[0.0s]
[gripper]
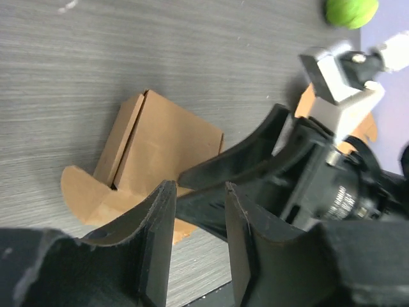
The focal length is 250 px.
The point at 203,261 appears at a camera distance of 36.3 cm.
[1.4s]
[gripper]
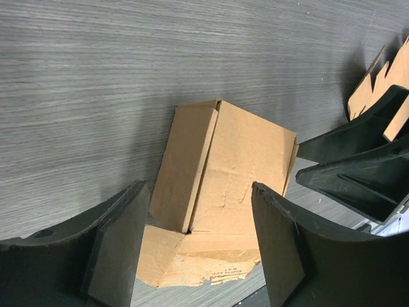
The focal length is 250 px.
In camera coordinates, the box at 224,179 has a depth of 19.8 cm.
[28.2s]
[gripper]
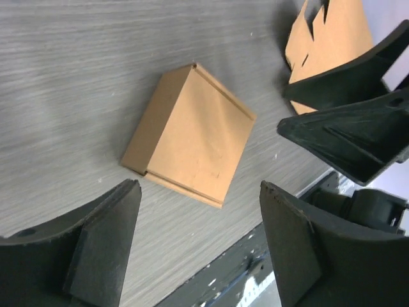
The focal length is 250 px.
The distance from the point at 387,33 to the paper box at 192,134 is 60.3 cm.
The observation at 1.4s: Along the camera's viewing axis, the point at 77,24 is 17.6 cm out.
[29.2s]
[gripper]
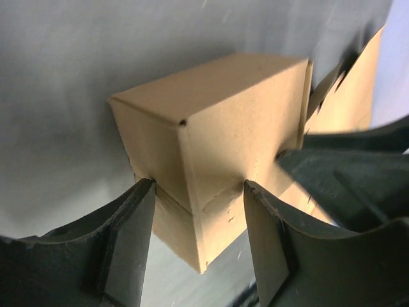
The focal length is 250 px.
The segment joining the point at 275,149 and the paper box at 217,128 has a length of 6.6 cm.
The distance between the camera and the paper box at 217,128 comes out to 11.1 cm.
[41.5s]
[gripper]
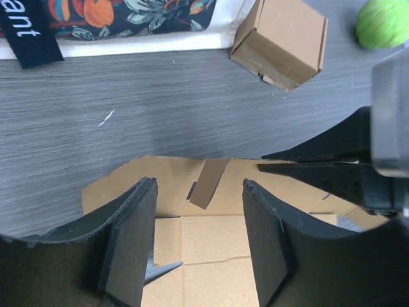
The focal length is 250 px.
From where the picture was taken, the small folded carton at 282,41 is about 31.7 cm away.
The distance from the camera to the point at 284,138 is 36.0 cm.
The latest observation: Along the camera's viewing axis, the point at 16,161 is 22.5 cm out.
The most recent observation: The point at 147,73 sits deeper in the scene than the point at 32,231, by 7.9 cm.
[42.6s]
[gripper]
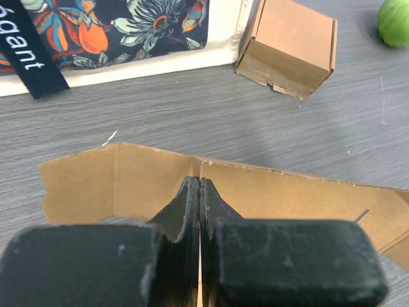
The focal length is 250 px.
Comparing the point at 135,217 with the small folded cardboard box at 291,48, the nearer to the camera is the point at 135,217.
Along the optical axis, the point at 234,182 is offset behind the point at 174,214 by 10.6 cm.
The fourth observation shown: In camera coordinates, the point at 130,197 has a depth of 11.1 cm.
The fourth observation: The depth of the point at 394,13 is 44.7 cm.
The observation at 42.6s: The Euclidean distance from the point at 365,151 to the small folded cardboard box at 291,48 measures 17.8 cm.
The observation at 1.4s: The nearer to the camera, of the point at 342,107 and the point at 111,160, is the point at 111,160.
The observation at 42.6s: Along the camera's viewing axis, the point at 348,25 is 45.4 cm out.
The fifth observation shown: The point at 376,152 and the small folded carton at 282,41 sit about 27.9 cm from each other.
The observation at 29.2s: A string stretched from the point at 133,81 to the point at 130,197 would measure 6.8 cm.
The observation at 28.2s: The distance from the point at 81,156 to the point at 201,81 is 13.1 cm.
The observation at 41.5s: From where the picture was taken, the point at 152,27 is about 25.5 cm away.
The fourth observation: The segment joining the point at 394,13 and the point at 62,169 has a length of 58.4 cm.
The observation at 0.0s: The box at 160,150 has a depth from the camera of 24.0 cm.
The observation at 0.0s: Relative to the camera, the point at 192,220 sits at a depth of 19.8 cm.
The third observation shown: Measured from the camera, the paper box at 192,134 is 23.5 cm away.
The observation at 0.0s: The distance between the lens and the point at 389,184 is 19.2 cm.
